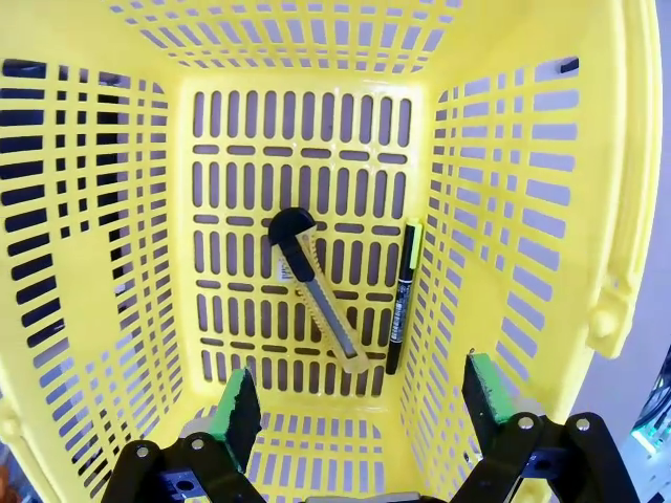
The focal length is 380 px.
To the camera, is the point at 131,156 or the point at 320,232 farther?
the point at 320,232

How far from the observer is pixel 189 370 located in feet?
1.037

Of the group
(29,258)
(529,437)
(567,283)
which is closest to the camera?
(529,437)

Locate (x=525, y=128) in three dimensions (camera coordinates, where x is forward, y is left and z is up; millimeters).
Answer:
(143, -83, 54)

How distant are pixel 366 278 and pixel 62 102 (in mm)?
239

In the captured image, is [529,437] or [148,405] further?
[148,405]

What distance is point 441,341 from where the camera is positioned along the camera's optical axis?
0.757 feet

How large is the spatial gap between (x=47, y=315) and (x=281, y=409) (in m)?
0.221

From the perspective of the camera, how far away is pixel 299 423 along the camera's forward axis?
30.8cm

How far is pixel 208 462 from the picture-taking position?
85mm

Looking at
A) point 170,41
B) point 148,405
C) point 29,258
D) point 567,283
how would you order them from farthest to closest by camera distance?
point 148,405, point 170,41, point 29,258, point 567,283

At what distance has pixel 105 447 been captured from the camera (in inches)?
7.87

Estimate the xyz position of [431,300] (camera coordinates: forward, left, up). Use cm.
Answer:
(25.2, -6.7, -3.1)

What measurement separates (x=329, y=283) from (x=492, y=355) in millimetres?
153

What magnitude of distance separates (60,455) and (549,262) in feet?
0.883

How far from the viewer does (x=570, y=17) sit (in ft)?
0.329

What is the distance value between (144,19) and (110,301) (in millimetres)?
167

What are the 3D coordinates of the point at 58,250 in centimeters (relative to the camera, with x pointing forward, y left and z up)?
(16.2, 14.3, 0.2)

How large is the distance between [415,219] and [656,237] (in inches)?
10.33

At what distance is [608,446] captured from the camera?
7.1cm

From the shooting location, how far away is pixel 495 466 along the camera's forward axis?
0.075 m

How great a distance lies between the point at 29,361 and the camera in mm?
142

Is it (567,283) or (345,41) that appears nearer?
(567,283)
